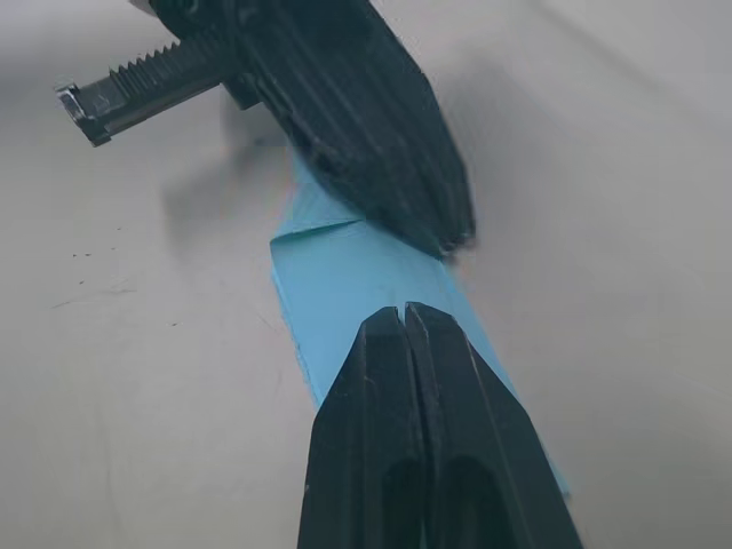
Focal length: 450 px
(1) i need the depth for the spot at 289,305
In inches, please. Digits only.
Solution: 4.3
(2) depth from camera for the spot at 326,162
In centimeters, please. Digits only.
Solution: 10.2
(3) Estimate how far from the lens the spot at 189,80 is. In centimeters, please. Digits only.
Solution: 11.3
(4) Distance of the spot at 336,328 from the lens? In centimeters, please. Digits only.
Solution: 10.2
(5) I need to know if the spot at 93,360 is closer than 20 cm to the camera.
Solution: Yes.
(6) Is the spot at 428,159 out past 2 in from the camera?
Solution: Yes.
